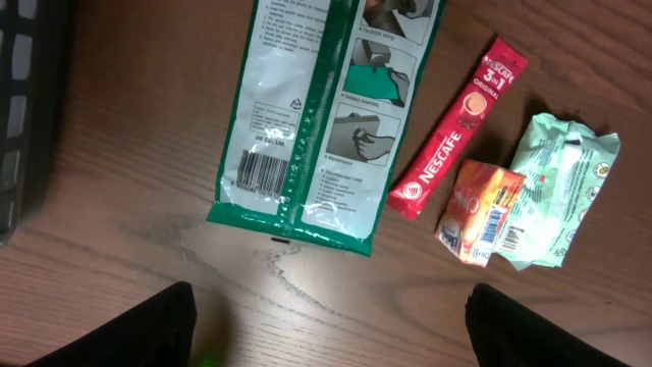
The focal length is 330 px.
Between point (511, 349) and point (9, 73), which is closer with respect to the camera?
point (511, 349)

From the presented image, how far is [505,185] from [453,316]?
0.150 metres

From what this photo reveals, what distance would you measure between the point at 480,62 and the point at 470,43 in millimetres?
18

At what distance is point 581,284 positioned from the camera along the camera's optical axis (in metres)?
0.315

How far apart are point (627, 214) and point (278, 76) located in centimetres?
33.4

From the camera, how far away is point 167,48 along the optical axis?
24.7 centimetres

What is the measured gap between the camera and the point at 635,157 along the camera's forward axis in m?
0.289

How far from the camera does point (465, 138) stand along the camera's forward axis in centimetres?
26.6

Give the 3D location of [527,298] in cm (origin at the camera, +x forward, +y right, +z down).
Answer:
(31.5, 19.0, 11.0)

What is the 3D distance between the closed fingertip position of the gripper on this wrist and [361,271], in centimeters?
21.0

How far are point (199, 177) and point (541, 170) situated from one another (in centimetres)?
27.7

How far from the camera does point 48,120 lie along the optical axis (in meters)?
0.235

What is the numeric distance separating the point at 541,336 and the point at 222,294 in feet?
0.907

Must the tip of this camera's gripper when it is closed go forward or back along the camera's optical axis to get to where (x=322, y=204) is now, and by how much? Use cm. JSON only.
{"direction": "forward", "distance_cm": 16.8}

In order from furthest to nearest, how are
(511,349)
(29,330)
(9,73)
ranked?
1. (29,330)
2. (9,73)
3. (511,349)

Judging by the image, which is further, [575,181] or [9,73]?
[575,181]

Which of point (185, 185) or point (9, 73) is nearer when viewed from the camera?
point (9, 73)

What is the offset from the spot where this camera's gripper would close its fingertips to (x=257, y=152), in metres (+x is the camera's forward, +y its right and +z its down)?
(0.160, -0.054, -0.058)

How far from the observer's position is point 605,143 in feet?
0.865

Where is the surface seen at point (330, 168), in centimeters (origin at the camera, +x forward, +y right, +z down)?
(25.6, 0.1, -1.2)

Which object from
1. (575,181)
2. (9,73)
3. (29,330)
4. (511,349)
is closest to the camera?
(511,349)

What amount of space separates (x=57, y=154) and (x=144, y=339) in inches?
10.31

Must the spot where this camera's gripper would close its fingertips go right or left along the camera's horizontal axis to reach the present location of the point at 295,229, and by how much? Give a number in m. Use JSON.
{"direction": "left", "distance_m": 0.026}

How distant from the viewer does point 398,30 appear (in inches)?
9.32

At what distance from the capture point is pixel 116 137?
0.259 m

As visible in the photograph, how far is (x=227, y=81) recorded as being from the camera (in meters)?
0.254

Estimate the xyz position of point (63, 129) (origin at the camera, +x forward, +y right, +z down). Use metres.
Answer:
(0.255, -0.207, -0.042)
